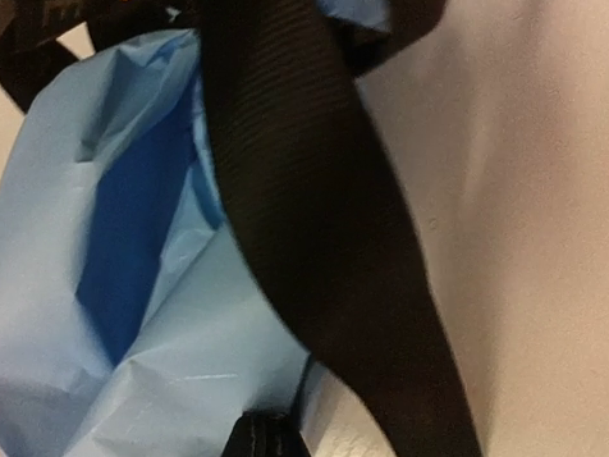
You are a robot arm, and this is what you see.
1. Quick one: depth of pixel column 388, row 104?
13.9 cm
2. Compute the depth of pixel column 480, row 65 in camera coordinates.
13.0 cm
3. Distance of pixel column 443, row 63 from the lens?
13.4 cm
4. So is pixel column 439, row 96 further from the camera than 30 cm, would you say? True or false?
False
